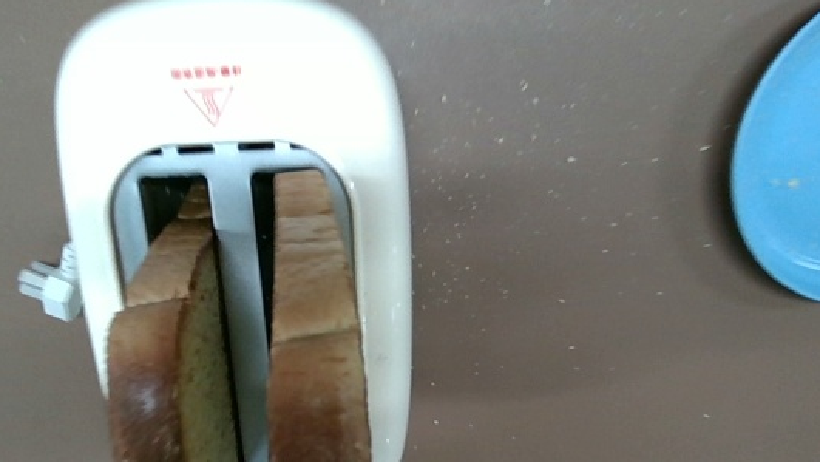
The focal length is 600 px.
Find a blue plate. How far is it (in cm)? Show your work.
Position in the image: (797, 147)
Opposite edges: (796, 34), (796, 292)
Size in pixels = 292 − 34 = 258 px
Real size ≈ 15.6 cm
Depth = focal length × real size / size in pixels = 600 × 15.6 / 258 = 36.3 cm
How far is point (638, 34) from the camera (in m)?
0.347
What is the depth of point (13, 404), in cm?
42.0
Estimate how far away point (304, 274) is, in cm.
13.3
